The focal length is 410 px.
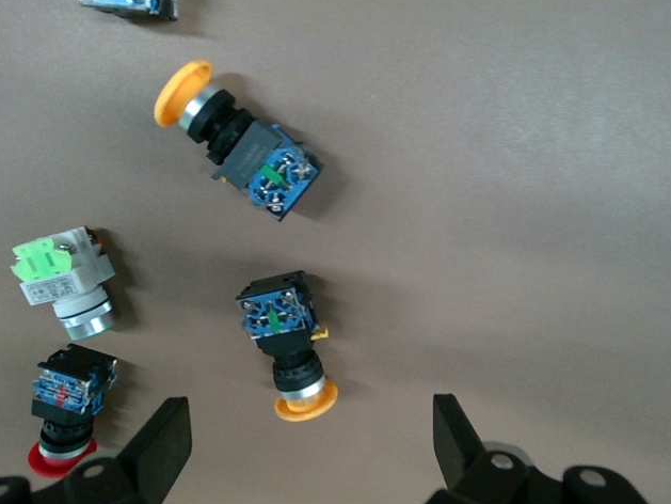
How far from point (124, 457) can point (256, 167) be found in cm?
13.0

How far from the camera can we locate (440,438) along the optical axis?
0.139m

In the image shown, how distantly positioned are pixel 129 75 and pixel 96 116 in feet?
0.102

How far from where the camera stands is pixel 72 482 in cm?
10.0

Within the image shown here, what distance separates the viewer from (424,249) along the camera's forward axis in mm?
232

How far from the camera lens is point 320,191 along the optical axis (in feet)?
0.749

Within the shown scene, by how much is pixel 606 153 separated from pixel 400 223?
11.0 cm

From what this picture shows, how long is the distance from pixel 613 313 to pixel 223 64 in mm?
255

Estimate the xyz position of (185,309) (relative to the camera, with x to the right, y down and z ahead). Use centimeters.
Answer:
(-9.4, 3.6, 25.9)

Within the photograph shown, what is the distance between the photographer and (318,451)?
28.1cm

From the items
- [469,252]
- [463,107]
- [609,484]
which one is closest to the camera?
[609,484]

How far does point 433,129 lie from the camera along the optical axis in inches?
8.38

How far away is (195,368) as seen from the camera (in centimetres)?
27.1

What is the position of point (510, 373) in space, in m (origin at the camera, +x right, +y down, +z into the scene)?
(0.107, 0.074, 0.249)

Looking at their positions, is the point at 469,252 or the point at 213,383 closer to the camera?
the point at 469,252

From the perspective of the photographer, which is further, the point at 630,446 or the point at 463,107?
the point at 630,446

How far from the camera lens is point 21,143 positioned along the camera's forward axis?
0.238m

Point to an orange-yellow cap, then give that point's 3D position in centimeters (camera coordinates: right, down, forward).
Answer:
(307, 409), at (-1.6, 9.0, 23.7)
